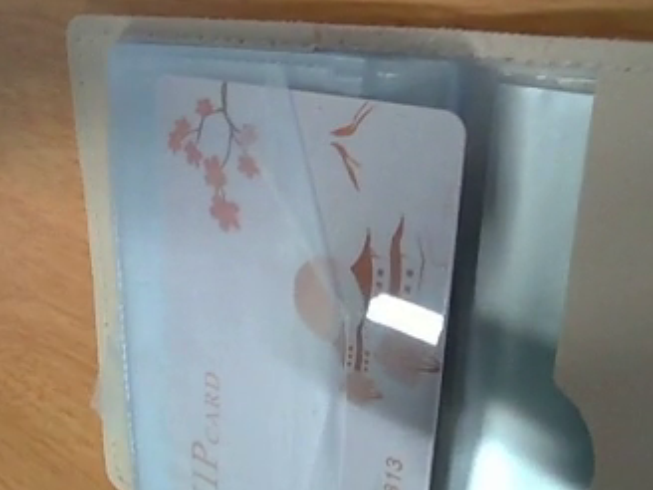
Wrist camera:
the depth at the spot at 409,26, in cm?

11

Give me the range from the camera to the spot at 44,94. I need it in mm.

165

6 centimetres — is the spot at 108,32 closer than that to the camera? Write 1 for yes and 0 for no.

0

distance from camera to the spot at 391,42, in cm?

11

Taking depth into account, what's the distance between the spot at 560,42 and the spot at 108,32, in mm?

87

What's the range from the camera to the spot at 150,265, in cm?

14

